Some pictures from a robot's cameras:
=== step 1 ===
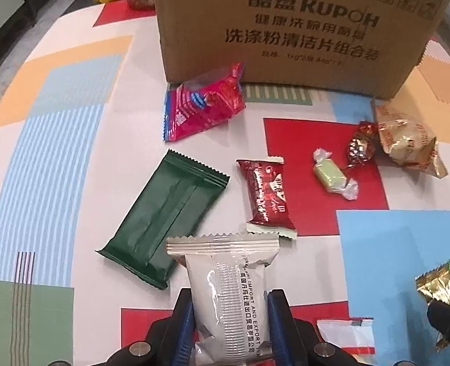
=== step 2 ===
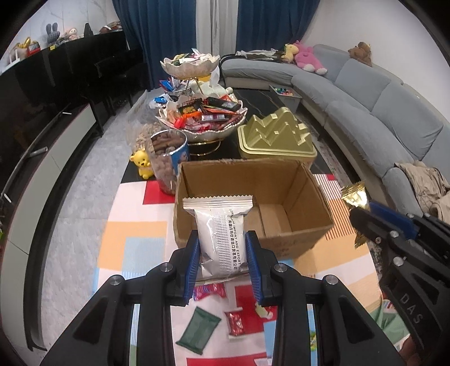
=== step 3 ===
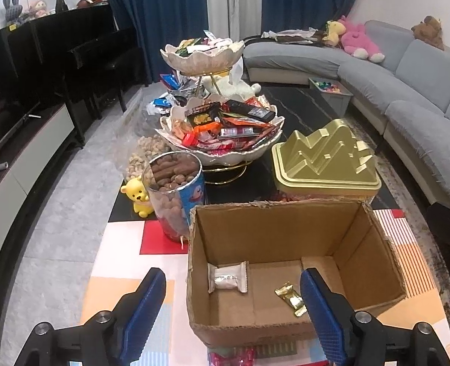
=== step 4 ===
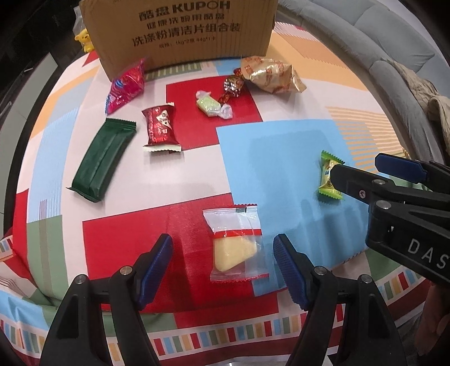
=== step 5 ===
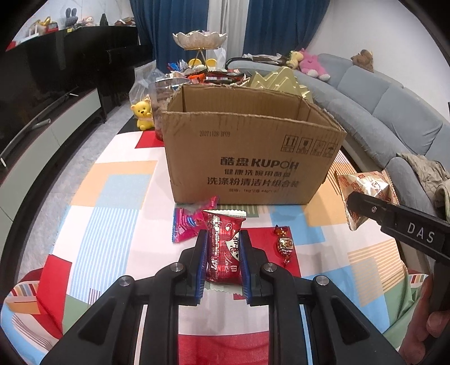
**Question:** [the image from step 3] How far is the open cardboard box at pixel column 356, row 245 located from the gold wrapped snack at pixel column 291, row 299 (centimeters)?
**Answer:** The distance is about 12.9 centimeters.

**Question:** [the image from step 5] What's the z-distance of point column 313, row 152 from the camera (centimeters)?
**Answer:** I'd say 19.5 centimeters.

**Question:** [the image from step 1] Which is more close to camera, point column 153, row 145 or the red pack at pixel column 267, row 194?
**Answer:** the red pack at pixel column 267, row 194

